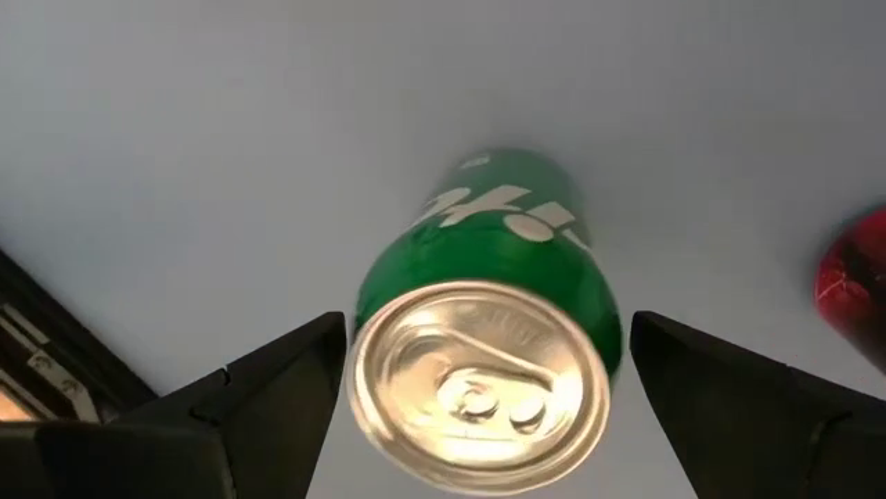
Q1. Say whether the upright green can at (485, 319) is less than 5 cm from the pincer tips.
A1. yes

